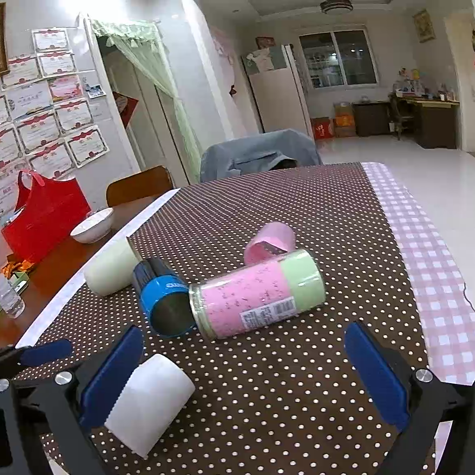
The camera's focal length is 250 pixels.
Q: Horizontal centring check: should the white bowl at column 95, row 226 move left or right, with the camera held still?
A: Right
Q: To place the white bowl at column 95, row 226 at the pink-and-green cylindrical container at column 243, row 300, which direction across the image would it travel, left or right?
A: Right
Q: Judging by the image, which way, down or up, should the white bowl at column 95, row 226 go to reach the pink-and-green cylindrical container at column 243, row 300?
A: Down
Q: Hey, can you tell me if the pink-and-green cylindrical container at column 243, row 300 is wider than 10 cm? (Y/N)
A: N
